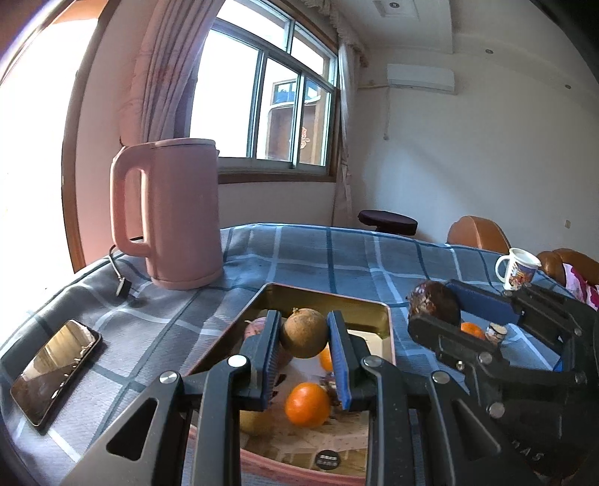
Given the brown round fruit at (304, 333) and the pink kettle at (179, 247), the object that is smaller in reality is the brown round fruit.
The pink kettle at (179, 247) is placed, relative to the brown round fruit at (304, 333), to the left in this shot.
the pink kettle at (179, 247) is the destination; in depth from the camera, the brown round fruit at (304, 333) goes farther
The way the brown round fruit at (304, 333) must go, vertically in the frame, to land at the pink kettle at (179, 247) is up.
